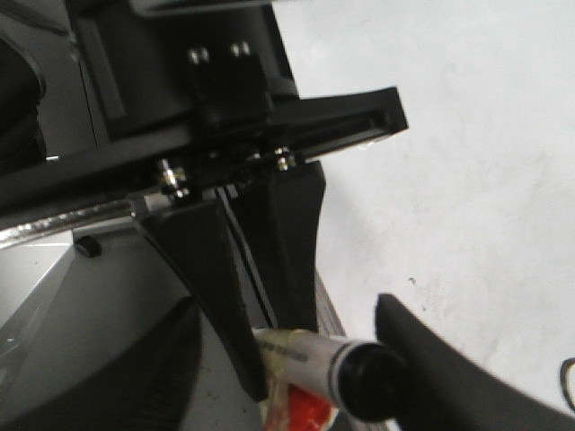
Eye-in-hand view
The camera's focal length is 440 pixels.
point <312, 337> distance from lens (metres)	0.124
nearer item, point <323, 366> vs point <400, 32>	point <323, 366>
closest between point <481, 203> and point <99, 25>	point <99, 25>
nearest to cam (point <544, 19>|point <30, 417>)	point <30, 417>
